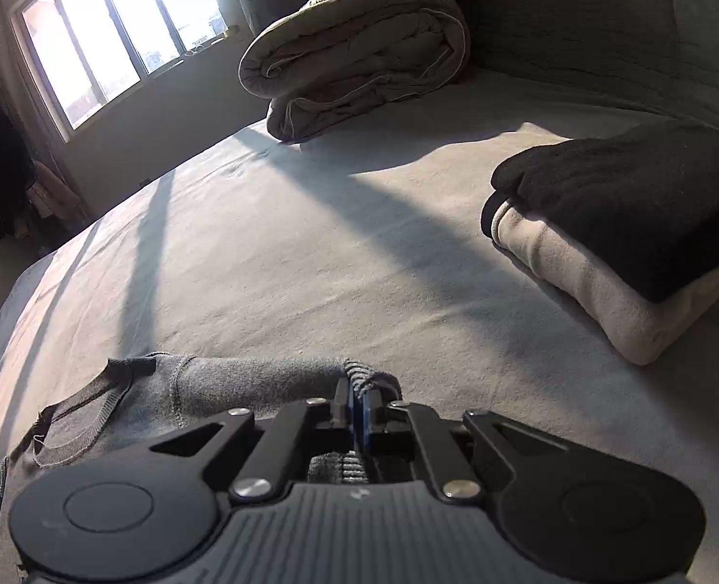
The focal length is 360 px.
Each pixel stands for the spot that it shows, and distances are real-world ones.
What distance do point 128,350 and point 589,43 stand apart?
2.568 feet

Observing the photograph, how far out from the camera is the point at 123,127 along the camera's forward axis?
171.7 centimetres

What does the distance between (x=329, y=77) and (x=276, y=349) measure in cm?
62.0

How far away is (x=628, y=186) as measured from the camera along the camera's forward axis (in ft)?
0.441

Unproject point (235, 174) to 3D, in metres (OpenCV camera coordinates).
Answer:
(-0.248, -0.238, 0.662)

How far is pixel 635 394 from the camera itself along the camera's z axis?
139 mm

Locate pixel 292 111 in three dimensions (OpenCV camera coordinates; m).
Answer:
(-0.135, -0.369, 0.656)

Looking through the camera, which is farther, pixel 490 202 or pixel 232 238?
pixel 232 238

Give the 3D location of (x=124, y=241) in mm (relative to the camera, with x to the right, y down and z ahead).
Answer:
(-510, -113, 652)

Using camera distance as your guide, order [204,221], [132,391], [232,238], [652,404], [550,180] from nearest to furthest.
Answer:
[652,404] → [550,180] → [132,391] → [232,238] → [204,221]

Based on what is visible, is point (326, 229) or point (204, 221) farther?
point (204, 221)

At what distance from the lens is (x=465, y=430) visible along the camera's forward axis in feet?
0.265

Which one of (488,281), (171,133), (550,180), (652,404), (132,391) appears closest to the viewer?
(652,404)

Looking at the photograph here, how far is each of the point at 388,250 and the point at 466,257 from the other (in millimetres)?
67

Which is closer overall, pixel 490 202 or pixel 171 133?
pixel 490 202

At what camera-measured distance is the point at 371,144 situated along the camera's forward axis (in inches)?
20.01

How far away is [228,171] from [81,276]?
0.416 meters

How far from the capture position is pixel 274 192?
491 millimetres

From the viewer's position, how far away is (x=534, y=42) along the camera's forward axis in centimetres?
49.2

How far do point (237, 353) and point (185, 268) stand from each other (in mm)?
215

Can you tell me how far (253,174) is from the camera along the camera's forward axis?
0.607m

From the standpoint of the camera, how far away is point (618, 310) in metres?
0.141

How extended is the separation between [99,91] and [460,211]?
2.564m
